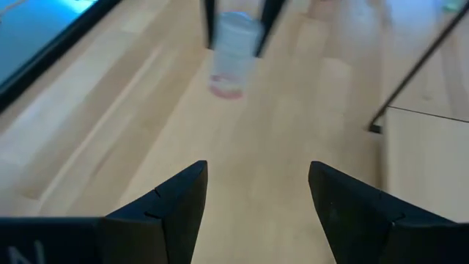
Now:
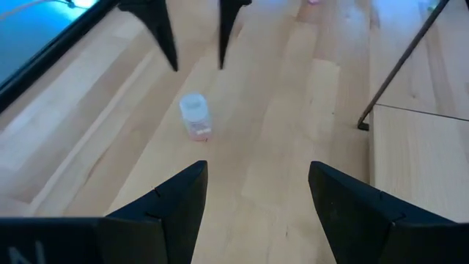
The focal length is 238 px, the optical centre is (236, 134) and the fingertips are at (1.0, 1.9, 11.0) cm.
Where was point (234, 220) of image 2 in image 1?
[238, 221]
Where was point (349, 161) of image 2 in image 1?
[359, 165]
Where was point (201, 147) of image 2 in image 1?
[207, 146]
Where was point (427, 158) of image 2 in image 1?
[442, 164]
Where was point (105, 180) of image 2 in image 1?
[112, 177]
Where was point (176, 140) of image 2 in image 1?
[185, 138]
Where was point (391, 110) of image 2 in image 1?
[405, 113]
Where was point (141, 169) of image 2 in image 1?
[148, 166]
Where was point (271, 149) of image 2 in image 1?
[278, 151]
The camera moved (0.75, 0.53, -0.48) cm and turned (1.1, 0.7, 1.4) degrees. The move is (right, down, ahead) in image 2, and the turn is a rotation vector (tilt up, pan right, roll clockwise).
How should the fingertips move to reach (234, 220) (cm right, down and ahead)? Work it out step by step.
Match in image 1: (238, 221)
Lens distortion: small
With the camera's turn undone = (238, 221) rotated by (-1.1, -0.7, -1.4) degrees = (237, 226)
Shift in y = 226 - 220 = 6 px, too small to triangulate
Depth by eye: about 26.7 cm
Right of the camera = (x - centre x) * depth / focal length = (234 - 236) * 26.7 / 238 = -0.2 cm
Down from the camera = (y - centre y) * depth / focal length = (220 - 134) * 26.7 / 238 = 9.6 cm
From the fingertips = (right, down, depth) - fingertips = (-0.2, 9.6, 26.7) - (1.0, 1.9, 11.0) = (-1.2, 7.7, 15.7) cm
Is that point where the fingertips would close? no
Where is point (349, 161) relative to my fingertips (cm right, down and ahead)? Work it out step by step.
Match in image 1: (359, 165)
Lens distortion: small
With the camera's turn undone = (359, 165) rotated by (-1.1, -0.7, -1.4) degrees = (356, 166)
Shift in x = 356 - 349 = 7 px, too small to triangulate
Depth by eye: about 30.2 cm
Right of the camera = (x - centre x) * depth / focal length = (349 - 236) * 30.2 / 238 = 14.3 cm
Down from the camera = (y - centre y) * depth / focal length = (161 - 134) * 30.2 / 238 = 3.4 cm
From the fingertips = (right, down, depth) - fingertips = (14.3, 3.4, 30.2) - (1.0, 1.9, 11.0) = (13.3, 1.5, 19.2) cm
Is that point where the fingertips would close? no
